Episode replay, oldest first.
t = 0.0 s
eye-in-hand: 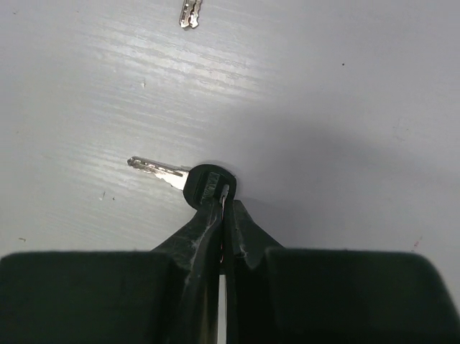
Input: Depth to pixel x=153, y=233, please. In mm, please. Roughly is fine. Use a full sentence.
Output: From the viewpoint of this photo, pixel x=153, y=233 is 171 mm away.
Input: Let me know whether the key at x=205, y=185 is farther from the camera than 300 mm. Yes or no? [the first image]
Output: No.
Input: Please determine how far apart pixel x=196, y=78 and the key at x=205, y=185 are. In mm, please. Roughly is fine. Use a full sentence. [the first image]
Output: Measured in 3D, the distance from pixel x=196, y=78 to the key at x=205, y=185 is 59 mm.
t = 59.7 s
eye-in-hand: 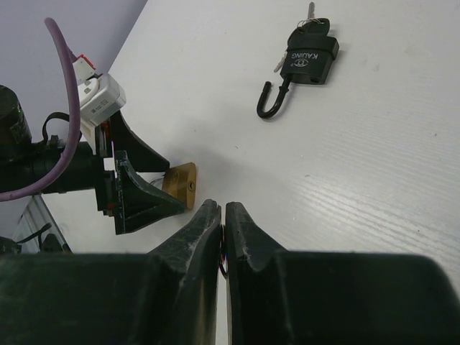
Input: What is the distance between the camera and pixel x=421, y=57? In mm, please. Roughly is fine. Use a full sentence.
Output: Pixel x=421, y=57 appears at a camera distance of 269 mm.
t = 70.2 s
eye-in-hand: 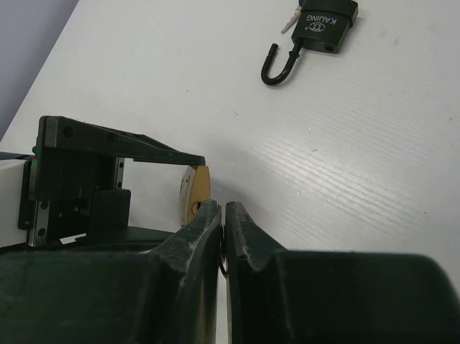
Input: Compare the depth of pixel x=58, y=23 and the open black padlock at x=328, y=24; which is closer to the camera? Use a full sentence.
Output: From the camera's viewpoint, the closer of pixel x=58, y=23 and the open black padlock at x=328, y=24 is the open black padlock at x=328, y=24.
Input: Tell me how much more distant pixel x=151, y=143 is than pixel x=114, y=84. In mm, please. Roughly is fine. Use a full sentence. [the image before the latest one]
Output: The front-to-back separation from pixel x=114, y=84 back to pixel x=151, y=143 is 213 mm.
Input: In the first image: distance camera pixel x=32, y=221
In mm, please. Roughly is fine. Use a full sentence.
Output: The depth of pixel x=32, y=221 is 172 mm.
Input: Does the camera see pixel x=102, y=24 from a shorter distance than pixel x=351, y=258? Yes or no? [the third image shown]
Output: No.
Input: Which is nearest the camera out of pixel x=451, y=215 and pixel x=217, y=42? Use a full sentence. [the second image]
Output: Of pixel x=451, y=215 and pixel x=217, y=42, the lower depth value goes to pixel x=451, y=215.
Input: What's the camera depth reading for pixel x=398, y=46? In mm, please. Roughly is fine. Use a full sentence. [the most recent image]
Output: Relative to the camera, pixel x=398, y=46 sits at a depth of 275 mm.
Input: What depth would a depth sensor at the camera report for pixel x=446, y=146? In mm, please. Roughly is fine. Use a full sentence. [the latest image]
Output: Pixel x=446, y=146 has a depth from the camera of 238 mm.
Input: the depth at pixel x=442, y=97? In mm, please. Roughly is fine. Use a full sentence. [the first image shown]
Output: The camera is separated from pixel x=442, y=97 by 150 mm.
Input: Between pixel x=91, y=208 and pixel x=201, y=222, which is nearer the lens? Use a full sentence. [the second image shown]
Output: Out of pixel x=201, y=222 and pixel x=91, y=208, closest to the camera is pixel x=201, y=222.
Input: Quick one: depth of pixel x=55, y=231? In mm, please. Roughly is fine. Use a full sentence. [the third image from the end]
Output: Pixel x=55, y=231 sits 173 mm from the camera.
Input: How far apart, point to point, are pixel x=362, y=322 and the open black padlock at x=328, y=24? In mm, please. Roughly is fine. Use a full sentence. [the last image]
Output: The straight-line distance between pixel x=362, y=322 and the open black padlock at x=328, y=24 is 320 mm.
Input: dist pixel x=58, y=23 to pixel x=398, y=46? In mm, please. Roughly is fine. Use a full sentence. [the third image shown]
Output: A straight line from pixel x=58, y=23 to pixel x=398, y=46 would be 676 mm long.
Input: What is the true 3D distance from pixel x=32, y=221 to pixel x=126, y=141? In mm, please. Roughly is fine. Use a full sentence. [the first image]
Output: Pixel x=32, y=221 and pixel x=126, y=141 sit about 80 mm from each other.
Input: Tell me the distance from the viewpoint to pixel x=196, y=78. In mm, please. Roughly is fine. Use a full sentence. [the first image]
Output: The camera is separated from pixel x=196, y=78 by 153 mm.
